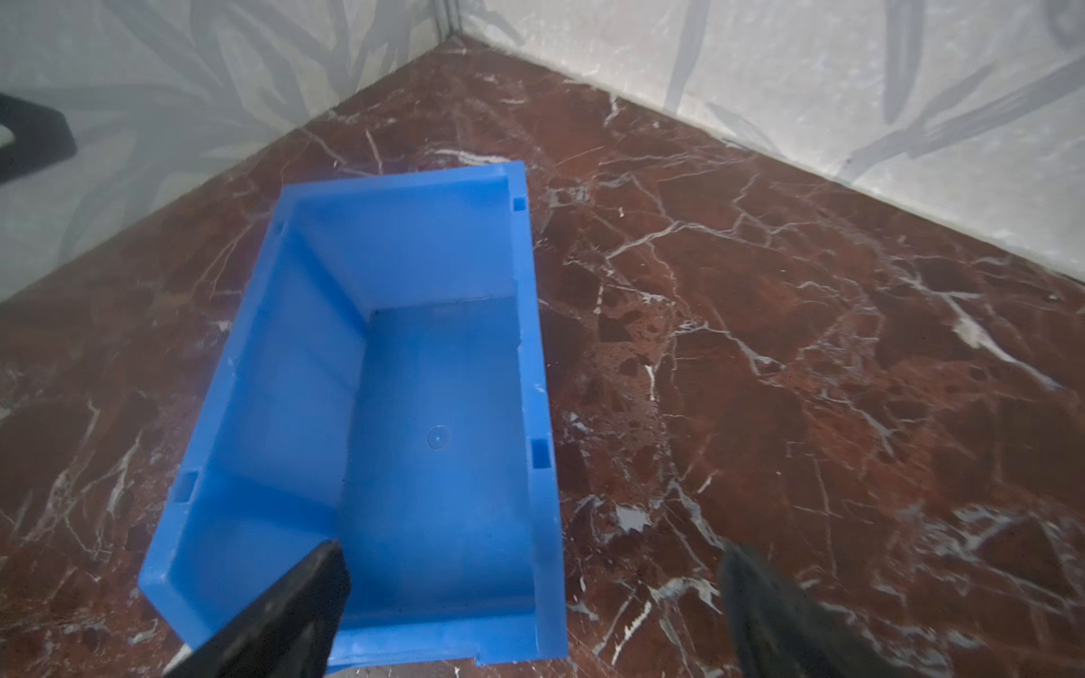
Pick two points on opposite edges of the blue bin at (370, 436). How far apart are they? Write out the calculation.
Physical size ≈ 15.1 cm
Opposite edges: (191, 439), (548, 409)
Size in pixels = √((548 - 191)² + (439 - 409)²) = 358 px
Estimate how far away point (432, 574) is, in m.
0.229
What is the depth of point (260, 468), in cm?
18.6
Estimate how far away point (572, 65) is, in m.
0.527
